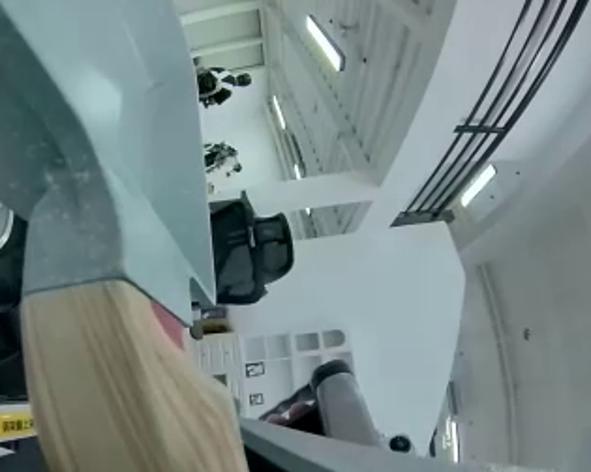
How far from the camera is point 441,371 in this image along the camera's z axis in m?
3.140

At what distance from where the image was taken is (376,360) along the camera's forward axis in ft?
9.977

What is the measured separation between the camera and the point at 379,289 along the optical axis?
3428 millimetres

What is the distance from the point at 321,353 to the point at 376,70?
2.968m

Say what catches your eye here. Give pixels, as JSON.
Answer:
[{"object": "handle", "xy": [141, 465]}]

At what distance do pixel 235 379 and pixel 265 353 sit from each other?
418mm

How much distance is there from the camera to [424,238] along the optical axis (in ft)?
12.537

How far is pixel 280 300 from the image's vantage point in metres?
3.171

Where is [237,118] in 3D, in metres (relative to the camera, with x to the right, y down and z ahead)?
(-1.061, -2.396, 5.592)

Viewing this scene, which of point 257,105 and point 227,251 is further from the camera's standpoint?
point 257,105

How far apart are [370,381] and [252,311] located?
4.944 ft

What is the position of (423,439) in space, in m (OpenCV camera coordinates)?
(1.598, 2.165, 2.796)

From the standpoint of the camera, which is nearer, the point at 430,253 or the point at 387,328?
the point at 387,328

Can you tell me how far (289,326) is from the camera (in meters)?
3.036

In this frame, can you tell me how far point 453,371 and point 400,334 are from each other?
2.821 ft

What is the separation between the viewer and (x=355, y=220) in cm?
367.8

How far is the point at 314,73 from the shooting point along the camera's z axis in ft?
14.208

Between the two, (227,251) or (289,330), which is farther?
(289,330)
